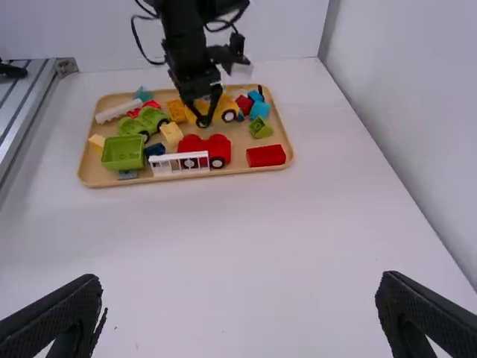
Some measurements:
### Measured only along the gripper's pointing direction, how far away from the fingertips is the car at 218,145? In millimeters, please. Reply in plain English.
Only counting the approach direction, the car at 218,145 is forward of the fingertip plane by 424 millimeters.

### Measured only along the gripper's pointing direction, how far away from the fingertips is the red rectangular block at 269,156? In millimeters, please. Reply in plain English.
Only counting the approach direction, the red rectangular block at 269,156 is forward of the fingertip plane by 412 millimeters.

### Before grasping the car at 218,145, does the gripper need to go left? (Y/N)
Y

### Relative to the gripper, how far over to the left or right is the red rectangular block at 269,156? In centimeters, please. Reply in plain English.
The left-right offset of the red rectangular block at 269,156 with respect to the end effector is 5.0 centimeters right.

